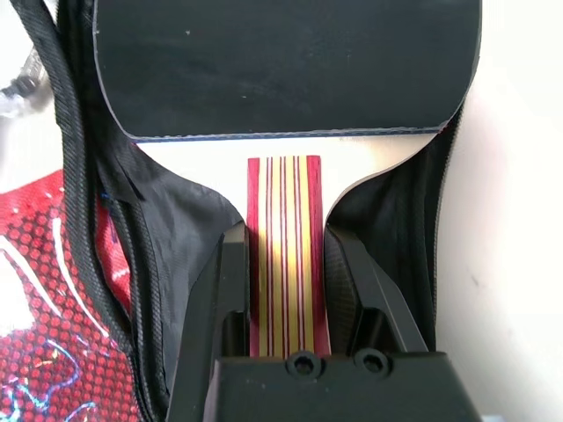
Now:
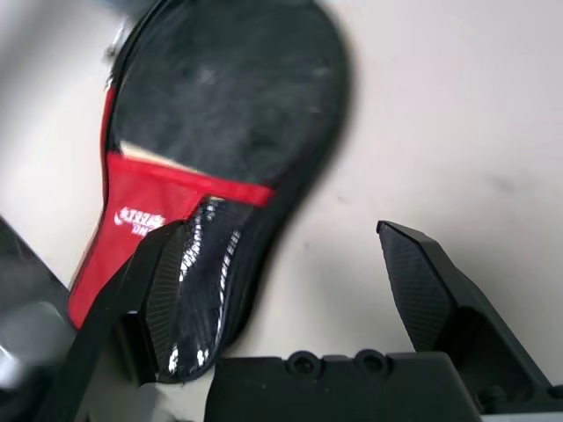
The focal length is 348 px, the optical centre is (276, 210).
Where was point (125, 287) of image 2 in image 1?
on the gripper
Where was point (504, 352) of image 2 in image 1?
on the gripper
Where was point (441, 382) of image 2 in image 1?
on the gripper
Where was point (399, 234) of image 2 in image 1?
on the gripper
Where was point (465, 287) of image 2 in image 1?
on the gripper
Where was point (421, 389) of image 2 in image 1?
on the gripper
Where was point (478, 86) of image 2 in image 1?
out of view
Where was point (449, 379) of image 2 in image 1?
on the gripper
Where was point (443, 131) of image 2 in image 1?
out of view
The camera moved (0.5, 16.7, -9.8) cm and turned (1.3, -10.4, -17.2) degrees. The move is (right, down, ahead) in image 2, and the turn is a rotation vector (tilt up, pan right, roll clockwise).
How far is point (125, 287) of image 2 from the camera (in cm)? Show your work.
Same point in image 1: it moves with the camera, so can't triangulate
Depth ≈ 8.5 cm
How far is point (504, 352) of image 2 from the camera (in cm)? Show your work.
Same point in image 1: it moves with the camera, so can't triangulate
Depth ≈ 7.4 cm
